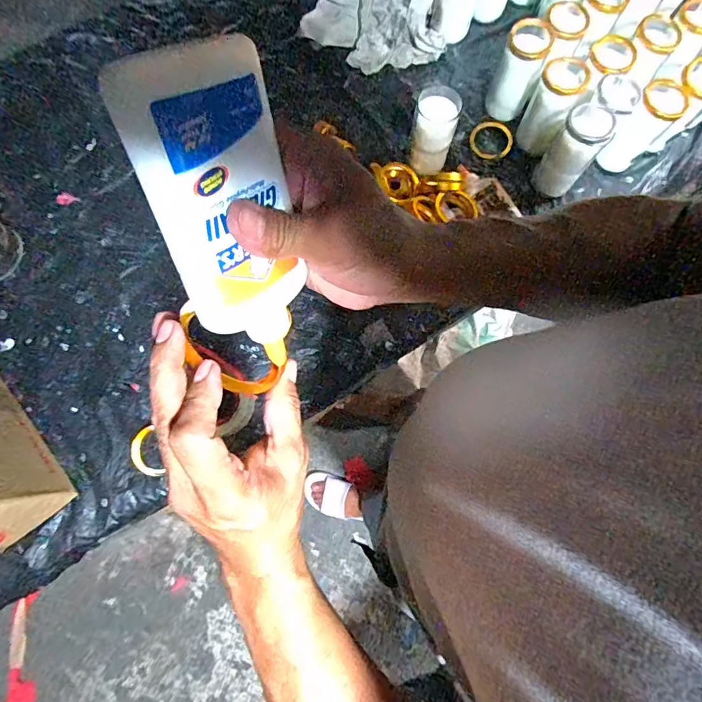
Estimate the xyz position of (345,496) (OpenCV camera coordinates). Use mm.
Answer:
(-15, 406, 1265)

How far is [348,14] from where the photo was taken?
0.80m

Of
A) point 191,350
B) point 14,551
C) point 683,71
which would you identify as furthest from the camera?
point 683,71

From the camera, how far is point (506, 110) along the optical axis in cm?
76.0

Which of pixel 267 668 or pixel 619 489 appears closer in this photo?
pixel 619 489

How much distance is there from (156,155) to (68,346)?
0.62m

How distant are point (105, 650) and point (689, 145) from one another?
1.73 metres

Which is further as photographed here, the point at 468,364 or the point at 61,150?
the point at 61,150

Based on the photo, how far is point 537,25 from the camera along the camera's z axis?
26.37 inches

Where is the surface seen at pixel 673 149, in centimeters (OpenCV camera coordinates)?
(56.0, -35.1, 78.9)

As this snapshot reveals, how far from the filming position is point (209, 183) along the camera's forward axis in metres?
0.21

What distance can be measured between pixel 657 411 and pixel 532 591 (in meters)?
0.10

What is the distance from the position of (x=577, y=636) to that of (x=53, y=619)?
1443 mm

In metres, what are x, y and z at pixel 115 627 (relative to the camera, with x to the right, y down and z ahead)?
(-0.623, 0.731, 1.202)

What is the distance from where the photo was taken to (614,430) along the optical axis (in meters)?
0.21

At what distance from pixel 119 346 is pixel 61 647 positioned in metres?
0.99

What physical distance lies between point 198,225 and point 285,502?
6.43 inches

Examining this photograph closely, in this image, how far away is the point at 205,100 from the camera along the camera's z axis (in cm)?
18.9

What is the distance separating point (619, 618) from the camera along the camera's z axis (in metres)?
0.17

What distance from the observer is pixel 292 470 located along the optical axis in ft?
0.91

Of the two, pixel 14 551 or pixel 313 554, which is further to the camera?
pixel 313 554

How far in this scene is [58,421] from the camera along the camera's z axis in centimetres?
66.5

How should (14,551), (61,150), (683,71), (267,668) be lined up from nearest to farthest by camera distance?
(267,668) < (14,551) < (683,71) < (61,150)
